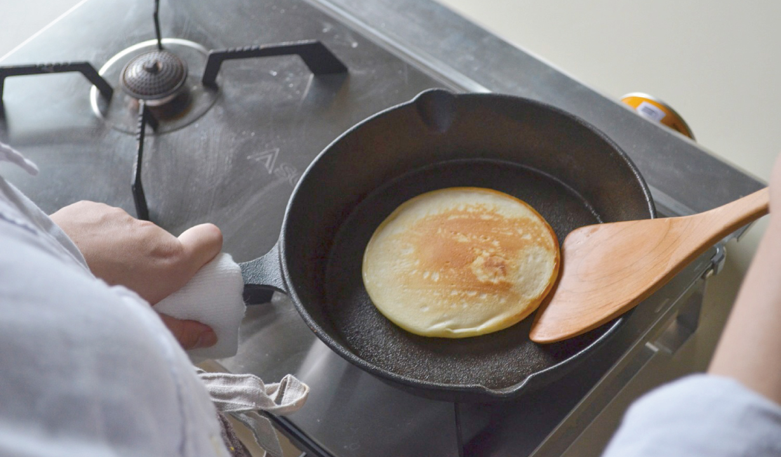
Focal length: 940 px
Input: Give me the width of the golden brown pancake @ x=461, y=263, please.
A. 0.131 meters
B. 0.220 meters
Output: A
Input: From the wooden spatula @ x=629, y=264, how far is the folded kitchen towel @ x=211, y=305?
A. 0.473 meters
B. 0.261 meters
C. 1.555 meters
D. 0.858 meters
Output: B
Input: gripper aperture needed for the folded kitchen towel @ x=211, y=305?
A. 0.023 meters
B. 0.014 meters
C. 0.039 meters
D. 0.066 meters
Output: D
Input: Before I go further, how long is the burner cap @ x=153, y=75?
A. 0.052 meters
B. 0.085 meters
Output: A
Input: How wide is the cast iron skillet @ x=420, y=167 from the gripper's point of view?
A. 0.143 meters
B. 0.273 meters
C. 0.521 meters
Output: B
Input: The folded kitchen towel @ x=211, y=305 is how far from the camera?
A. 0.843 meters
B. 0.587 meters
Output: B
